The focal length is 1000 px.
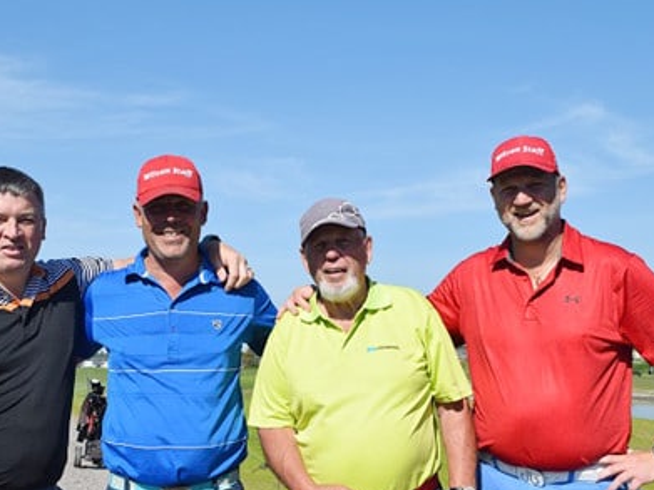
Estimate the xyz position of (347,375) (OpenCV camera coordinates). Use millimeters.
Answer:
(95, 620, 4741)

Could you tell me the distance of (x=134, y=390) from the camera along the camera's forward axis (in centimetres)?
494

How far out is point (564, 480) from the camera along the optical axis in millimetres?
5004

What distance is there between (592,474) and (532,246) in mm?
1169

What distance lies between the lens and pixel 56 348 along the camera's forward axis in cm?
486

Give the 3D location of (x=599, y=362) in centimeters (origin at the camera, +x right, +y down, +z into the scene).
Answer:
(134, 58, 500)

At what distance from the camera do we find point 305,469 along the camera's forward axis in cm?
477

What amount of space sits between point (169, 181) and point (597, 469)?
2569 mm

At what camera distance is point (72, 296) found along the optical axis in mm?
5126

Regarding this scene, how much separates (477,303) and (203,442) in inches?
62.0

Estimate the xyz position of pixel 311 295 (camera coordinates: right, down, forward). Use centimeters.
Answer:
(-8, 25, 501)

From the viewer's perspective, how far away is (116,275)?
17.2ft

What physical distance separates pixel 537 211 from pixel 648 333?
32.1 inches

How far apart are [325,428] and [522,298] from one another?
1.22m

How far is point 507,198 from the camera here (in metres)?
5.21

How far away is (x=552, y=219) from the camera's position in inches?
203

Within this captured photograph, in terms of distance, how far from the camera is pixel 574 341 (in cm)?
495

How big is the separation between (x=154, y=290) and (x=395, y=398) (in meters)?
1.36
